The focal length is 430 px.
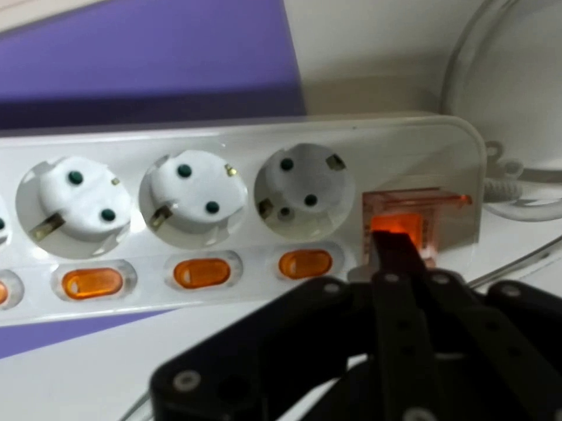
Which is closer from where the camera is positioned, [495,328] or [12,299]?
[495,328]

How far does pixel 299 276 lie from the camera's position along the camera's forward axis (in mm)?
180

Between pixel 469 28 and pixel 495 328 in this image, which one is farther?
pixel 469 28

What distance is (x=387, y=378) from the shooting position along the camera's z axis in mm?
76

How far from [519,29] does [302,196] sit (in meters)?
0.130

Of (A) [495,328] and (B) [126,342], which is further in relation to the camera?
(B) [126,342]

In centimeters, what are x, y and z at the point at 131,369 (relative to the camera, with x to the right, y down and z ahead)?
(-7.7, 8.3, 23.0)

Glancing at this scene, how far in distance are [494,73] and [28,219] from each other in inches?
8.28

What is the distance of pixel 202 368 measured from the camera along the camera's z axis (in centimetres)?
9.0

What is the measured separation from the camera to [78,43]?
7.19 inches

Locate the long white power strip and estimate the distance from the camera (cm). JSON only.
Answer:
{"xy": [247, 249], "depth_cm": 17.5}

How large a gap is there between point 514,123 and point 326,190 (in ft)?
0.345

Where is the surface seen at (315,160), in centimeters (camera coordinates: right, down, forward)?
(1.5, -2.1, 18.1)

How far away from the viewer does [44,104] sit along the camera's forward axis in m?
0.188

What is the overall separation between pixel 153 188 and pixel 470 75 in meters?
0.153

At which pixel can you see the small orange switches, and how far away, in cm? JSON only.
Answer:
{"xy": [202, 273], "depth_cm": 17.7}

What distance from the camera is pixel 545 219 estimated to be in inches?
8.05

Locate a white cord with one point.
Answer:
[547,210]

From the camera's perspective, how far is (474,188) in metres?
0.171

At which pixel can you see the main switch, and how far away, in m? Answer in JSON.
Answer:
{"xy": [400, 221], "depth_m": 0.175}

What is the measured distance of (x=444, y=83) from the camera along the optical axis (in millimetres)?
199
